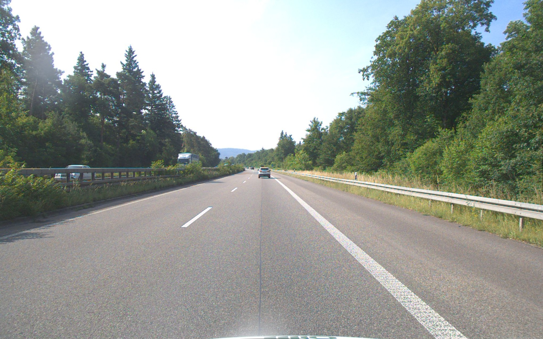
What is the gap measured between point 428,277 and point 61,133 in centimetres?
7517

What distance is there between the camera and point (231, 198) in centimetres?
2239

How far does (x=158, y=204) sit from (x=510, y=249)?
1336cm

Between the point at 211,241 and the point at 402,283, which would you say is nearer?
the point at 402,283

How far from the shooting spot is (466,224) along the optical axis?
12.4m

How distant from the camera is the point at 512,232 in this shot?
1055 centimetres

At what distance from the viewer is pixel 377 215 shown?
1457cm

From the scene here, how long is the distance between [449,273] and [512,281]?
82 centimetres

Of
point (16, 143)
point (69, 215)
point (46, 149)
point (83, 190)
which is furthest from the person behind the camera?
point (46, 149)

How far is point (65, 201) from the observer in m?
15.2

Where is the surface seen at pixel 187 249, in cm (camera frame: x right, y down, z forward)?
(-164, 146, 842)

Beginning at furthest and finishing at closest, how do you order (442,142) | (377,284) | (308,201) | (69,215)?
(442,142)
(308,201)
(69,215)
(377,284)

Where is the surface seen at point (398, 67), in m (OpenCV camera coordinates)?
(17.12, -13.23, 64.00)

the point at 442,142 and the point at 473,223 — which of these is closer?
the point at 473,223

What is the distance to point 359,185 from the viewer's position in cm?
2796

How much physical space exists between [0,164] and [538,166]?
1545 cm

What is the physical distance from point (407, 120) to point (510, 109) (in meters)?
29.9

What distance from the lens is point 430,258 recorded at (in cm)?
782

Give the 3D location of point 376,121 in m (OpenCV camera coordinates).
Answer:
(14.48, -6.27, 65.73)

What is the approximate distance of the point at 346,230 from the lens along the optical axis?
1103 cm

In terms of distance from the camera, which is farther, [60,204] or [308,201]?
[308,201]

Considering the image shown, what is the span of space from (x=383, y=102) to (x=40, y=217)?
5350 centimetres

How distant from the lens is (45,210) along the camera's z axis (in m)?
13.8
